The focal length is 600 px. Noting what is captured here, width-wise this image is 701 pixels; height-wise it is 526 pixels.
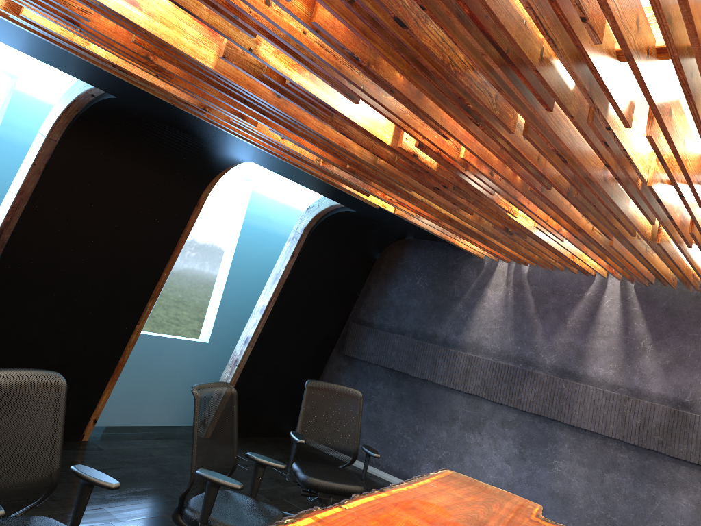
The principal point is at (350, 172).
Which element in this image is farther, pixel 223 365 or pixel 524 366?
pixel 223 365

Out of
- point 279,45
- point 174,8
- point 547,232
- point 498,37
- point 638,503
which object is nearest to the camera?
point 498,37

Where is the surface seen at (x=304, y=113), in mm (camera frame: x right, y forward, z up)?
(-281, 3701, 367)

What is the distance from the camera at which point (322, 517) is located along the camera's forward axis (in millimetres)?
3183

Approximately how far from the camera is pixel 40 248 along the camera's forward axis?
516cm

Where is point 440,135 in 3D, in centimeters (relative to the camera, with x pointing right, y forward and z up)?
(53, 351, 22)

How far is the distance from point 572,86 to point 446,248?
18.6ft

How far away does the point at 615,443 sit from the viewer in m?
6.20

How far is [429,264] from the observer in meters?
8.13

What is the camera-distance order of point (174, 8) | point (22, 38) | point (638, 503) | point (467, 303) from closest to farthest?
point (174, 8), point (22, 38), point (638, 503), point (467, 303)

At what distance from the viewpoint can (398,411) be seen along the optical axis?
25.3 ft

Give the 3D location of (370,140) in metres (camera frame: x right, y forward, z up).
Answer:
(0.13, 3.89, 0.21)

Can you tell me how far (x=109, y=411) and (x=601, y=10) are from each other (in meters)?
6.83

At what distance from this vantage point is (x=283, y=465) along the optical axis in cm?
399

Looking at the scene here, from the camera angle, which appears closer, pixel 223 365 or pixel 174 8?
pixel 174 8

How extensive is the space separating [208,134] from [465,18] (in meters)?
3.47

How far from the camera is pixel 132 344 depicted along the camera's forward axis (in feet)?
20.2

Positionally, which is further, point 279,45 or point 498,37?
point 279,45

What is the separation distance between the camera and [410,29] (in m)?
2.20

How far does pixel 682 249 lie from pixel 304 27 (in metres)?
3.48

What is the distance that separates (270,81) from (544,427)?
17.8 feet

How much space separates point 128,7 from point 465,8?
5.28 ft

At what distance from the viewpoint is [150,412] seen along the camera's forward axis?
23.7ft
